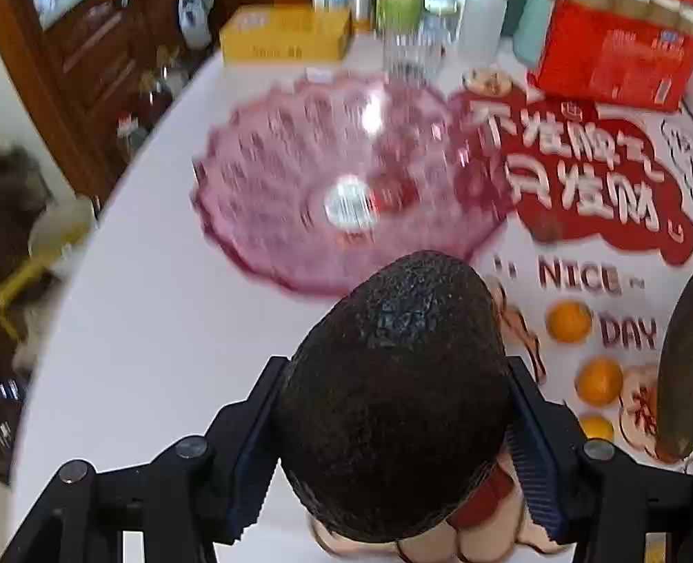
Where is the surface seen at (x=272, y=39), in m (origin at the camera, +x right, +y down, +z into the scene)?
(-0.112, -0.337, 0.523)

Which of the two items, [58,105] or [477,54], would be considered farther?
[58,105]

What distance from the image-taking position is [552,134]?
0.473m

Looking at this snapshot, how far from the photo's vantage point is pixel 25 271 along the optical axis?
1.043 metres

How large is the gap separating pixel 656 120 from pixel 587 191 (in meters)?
0.273

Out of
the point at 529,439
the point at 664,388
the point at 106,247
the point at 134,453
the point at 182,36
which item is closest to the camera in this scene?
the point at 529,439

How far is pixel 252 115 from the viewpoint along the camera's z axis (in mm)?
400

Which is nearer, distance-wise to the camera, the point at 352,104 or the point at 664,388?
the point at 664,388

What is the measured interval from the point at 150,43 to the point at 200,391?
158.1 cm

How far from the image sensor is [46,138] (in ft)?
3.171

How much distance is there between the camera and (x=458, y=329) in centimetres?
9.8

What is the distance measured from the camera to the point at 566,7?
404 millimetres

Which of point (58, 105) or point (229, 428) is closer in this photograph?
point (229, 428)

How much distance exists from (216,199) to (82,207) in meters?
1.161

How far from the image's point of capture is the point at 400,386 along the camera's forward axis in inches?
3.28

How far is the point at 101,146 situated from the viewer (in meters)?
1.222

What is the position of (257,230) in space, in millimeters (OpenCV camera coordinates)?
(-77, -43, 360)

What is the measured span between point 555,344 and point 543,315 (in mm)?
30

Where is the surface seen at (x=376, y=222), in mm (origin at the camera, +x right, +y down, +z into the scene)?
(28, -56, 399)

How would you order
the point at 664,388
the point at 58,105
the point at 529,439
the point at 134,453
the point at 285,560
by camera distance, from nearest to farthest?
the point at 529,439 < the point at 664,388 < the point at 285,560 < the point at 134,453 < the point at 58,105

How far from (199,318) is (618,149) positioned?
1.782 feet

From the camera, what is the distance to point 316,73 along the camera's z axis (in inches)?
21.17

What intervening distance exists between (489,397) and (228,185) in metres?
0.331
